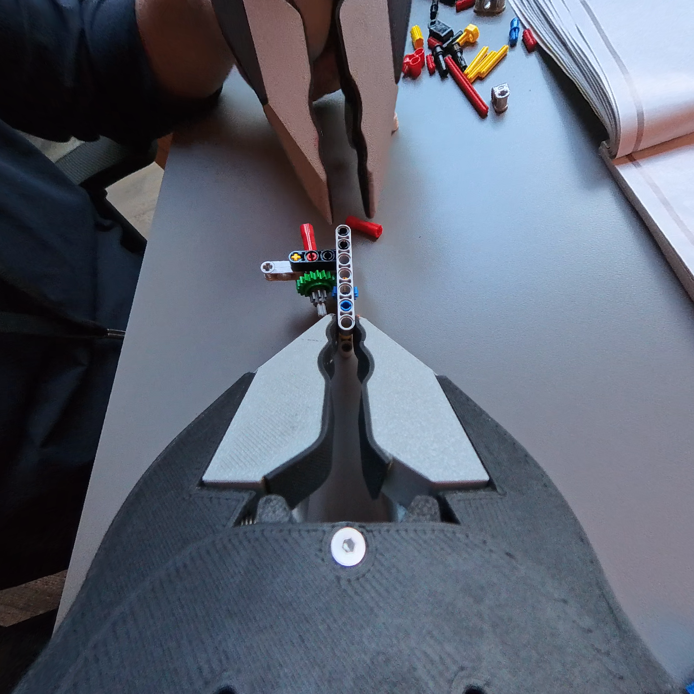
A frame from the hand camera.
What's the distance to the spot at pixel <678, 577> from the camera position (inches)? No need to be exact.
4 inches

How far back is the spot at pixel <100, 447> relative to the spot at pixel <184, 480>, as seen by the camera (inches)? No need to be exact.
6 inches

Tell me how far it is between the spot at pixel <650, 232> and the spot at pixel <678, 577>. (in inches) No need to be exact.
5 inches

Could you tell me how far apart the spot at pixel <493, 234> and the spot at pixel <557, 462> really are (inches)? No need to be exact.
4 inches

What's the as-the-crow-flies distance from the spot at pixel <184, 480> to the spot at pixel <564, 99> (inches)? No need to be exact.
10 inches

